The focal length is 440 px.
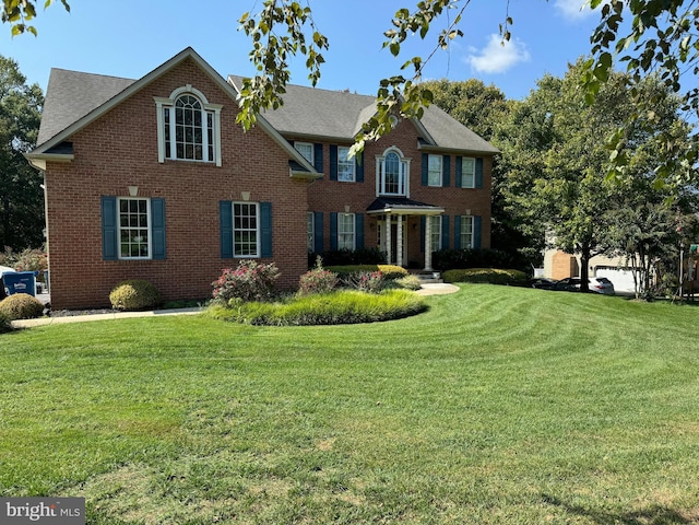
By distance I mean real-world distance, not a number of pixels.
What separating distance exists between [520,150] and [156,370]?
2095 cm

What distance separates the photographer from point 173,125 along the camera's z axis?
43.2ft

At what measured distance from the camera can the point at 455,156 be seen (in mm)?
22406

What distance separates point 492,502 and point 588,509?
2.19 feet

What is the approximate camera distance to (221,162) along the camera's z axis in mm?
13797

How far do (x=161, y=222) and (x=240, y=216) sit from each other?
2.42m

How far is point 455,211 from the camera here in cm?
2253

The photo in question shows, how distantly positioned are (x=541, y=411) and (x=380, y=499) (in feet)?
9.30

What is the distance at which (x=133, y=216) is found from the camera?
1292cm

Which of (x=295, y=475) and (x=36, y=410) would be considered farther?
(x=36, y=410)

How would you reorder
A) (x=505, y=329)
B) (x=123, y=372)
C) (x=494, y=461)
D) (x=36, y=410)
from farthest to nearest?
(x=505, y=329), (x=123, y=372), (x=36, y=410), (x=494, y=461)

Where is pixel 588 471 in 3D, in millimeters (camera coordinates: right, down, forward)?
(2012, 1763, 3742)

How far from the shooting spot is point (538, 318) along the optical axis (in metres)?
11.3

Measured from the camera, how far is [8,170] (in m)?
28.8

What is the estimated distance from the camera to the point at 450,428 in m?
4.59

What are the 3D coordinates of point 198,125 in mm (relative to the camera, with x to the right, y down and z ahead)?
(-4619, -4185, 13555)

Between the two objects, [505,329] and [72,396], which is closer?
[72,396]

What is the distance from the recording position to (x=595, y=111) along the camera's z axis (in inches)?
722

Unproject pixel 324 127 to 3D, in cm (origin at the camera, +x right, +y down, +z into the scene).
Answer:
(-110, -606, 1995)

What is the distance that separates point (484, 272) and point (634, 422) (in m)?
14.5

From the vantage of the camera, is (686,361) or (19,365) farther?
(686,361)

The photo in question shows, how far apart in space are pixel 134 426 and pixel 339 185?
16568mm

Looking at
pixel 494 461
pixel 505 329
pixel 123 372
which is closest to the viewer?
pixel 494 461
